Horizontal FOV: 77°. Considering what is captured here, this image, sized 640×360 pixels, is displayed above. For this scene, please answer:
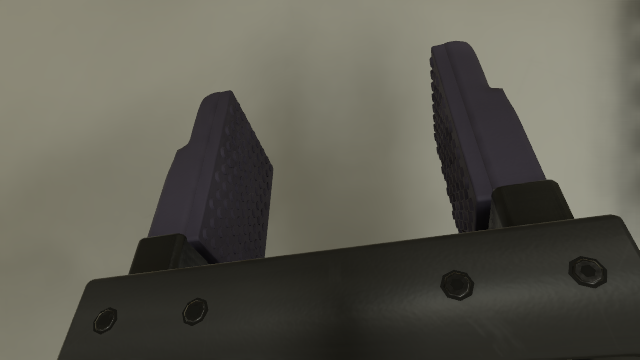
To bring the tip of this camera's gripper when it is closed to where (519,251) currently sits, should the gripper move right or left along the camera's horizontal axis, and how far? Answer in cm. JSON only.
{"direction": "right", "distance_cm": 2.4}

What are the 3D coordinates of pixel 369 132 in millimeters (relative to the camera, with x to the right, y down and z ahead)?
(30, -29, 244)

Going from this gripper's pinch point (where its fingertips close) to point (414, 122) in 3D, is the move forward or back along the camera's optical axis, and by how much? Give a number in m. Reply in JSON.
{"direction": "forward", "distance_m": 0.109}

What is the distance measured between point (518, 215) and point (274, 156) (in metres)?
0.196

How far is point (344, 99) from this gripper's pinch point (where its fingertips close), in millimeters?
123

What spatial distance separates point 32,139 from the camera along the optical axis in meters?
0.296

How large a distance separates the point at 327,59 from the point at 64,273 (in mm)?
231

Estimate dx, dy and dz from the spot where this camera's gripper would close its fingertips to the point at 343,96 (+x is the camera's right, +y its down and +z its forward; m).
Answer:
(0.008, -0.031, 0.120)

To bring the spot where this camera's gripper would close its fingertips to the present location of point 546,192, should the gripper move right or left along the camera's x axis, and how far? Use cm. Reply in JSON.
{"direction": "right", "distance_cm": 3.4}

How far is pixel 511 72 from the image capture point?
9.05 inches

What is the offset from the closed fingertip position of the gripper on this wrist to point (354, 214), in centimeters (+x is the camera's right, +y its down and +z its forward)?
(1.4, 4.1, 11.2)

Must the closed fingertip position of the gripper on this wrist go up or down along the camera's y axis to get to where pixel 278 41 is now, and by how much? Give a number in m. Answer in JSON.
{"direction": "up", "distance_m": 0.069}

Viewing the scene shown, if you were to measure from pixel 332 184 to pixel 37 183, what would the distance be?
216 mm

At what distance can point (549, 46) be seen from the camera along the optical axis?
227mm

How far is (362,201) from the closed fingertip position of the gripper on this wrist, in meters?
0.118

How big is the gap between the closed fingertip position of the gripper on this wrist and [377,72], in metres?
0.128

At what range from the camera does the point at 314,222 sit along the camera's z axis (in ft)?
0.807

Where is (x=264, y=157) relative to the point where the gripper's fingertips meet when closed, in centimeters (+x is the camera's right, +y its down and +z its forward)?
(-2.6, 1.3, 1.1)

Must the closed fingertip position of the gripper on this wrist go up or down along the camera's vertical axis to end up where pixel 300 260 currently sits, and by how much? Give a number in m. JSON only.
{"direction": "down", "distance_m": 0.034}

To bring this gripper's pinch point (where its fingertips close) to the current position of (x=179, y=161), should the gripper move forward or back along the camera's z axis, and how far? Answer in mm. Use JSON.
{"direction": "back", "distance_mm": 24}
